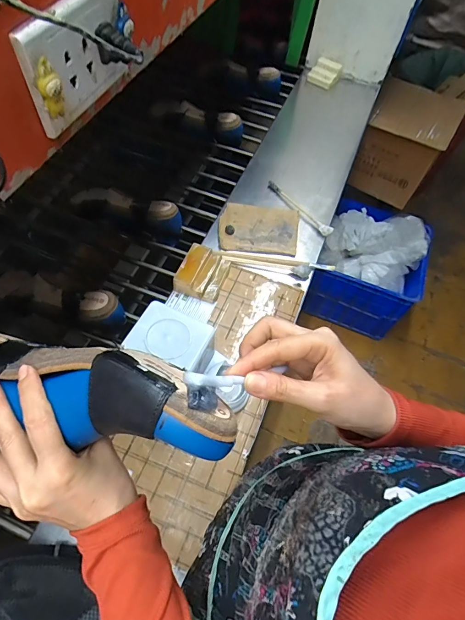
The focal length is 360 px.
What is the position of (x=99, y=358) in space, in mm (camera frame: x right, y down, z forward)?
(-87, 32, 231)

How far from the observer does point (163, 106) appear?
1005 millimetres

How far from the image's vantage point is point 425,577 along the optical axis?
0.17 metres

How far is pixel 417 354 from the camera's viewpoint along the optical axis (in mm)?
1621

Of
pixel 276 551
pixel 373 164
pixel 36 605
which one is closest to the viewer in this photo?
pixel 276 551

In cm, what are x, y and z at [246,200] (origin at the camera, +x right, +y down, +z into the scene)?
(3.4, -27.0, 91.3)

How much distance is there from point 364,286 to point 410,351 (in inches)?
17.87

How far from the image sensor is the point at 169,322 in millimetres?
523

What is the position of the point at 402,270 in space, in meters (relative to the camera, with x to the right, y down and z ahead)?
(0.665, -0.152, 1.447)

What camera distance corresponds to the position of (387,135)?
1.29 meters

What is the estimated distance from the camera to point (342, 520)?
17.8 centimetres

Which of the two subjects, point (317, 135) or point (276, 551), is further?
point (317, 135)

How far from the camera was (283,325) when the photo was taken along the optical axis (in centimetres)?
29.1

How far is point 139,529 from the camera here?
0.26 m

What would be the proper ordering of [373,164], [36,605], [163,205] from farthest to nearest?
1. [373,164]
2. [163,205]
3. [36,605]

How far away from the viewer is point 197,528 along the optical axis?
47.8 centimetres

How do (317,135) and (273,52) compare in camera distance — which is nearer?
(317,135)

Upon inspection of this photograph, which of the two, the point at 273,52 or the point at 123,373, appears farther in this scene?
the point at 273,52

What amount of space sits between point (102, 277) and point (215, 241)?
42.5 centimetres

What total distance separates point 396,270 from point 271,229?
851 mm

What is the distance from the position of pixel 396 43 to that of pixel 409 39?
109.1 centimetres

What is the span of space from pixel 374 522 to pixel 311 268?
606mm

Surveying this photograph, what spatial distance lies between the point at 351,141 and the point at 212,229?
22.61 inches
